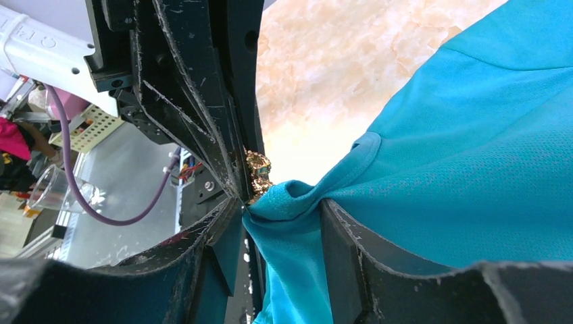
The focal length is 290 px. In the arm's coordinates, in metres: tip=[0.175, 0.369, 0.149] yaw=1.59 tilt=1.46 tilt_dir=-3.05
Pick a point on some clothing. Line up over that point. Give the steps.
Clothing: at (496, 77)
Going straight down, the gripper lands at: (371, 261)
Error right in the picture ~ 0.133 m
Error up in the picture ~ 0.122 m
Picture right, in the arm's axes = (cos(yaw), sin(yaw)) = (cos(1.59), sin(1.59)) = (-0.019, 1.000)
Picture up, in the arm's axes = (-sin(yaw), cos(yaw)) = (-1.000, -0.019)
Move = error right * picture right + error up * picture up = 0.133 * (-0.019, 1.000) + 0.122 * (-1.000, -0.019) = (-0.125, 0.131) m
Goal = tip + move = (0.175, 0.369) + (-0.125, 0.131) = (0.050, 0.500) m
Length of the move = sqrt((-0.125)**2 + 0.131**2) = 0.181 m
Lined up to begin with (within 0.02 m)? 0.181 >= 0.02, so no
